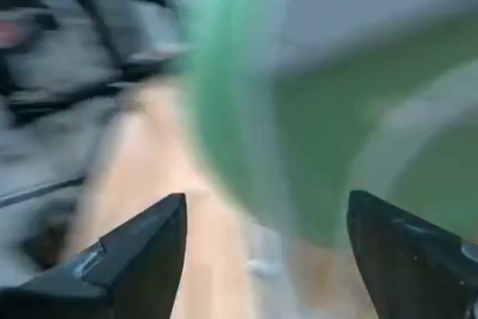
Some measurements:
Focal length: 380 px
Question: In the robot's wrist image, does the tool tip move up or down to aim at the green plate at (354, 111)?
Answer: up

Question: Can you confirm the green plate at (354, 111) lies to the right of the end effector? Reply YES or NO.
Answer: YES

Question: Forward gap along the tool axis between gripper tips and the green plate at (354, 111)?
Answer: 4.5 centimetres

